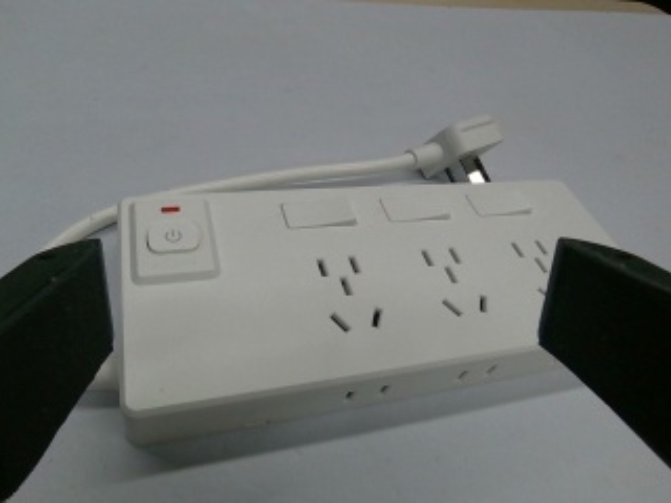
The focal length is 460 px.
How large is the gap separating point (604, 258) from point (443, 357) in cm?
8.3

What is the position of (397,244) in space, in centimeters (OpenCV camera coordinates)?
(2.4, -0.3, 18.6)

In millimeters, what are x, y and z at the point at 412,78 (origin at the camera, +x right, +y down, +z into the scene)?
(54, -123, 330)

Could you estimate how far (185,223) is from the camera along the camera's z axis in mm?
165

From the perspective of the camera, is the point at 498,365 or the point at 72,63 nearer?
the point at 498,365

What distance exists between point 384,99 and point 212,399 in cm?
23.3

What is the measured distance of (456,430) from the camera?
6.78 inches

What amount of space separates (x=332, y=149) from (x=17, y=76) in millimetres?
179

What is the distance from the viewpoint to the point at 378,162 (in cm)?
22.5

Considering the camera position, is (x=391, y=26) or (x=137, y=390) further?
(x=391, y=26)

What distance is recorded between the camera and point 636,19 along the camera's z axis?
532 millimetres

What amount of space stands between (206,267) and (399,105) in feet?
0.64

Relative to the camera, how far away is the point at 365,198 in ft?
0.65

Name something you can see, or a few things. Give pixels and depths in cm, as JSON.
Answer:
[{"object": "power strip", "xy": [344, 304], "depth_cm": 16.2}, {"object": "plug", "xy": [468, 141], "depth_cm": 23.3}]

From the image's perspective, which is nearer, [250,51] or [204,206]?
[204,206]

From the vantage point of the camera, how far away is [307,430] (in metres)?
0.16

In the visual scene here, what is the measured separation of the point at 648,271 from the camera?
80 mm

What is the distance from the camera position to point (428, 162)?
0.778 ft
